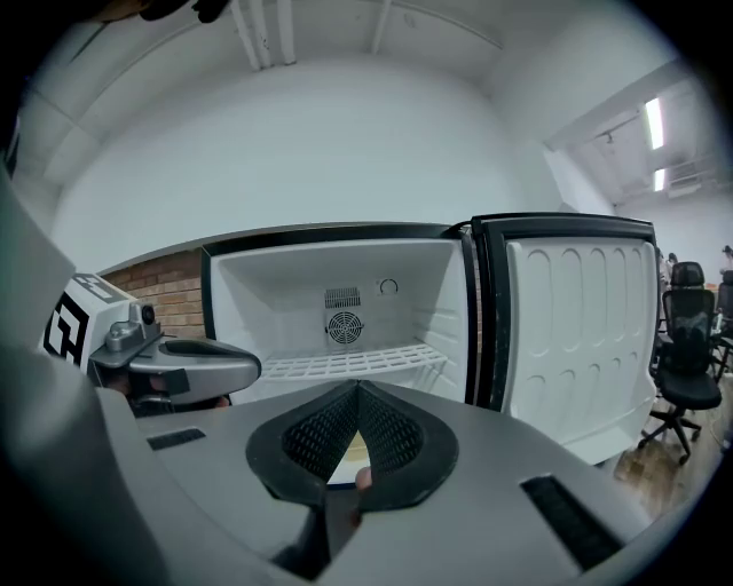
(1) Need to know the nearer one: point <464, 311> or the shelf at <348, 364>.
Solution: Point <464, 311> is nearer.
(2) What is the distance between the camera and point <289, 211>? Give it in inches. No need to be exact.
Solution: Roughly 24 inches from the viewpoint.
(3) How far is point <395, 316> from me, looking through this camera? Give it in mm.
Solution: About 448 millimetres.
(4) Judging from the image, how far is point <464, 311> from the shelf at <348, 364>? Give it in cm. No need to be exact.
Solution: I get 22 centimetres.
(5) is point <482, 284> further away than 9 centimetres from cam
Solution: Yes
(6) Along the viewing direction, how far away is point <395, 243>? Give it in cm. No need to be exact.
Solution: Its depth is about 24 centimetres.
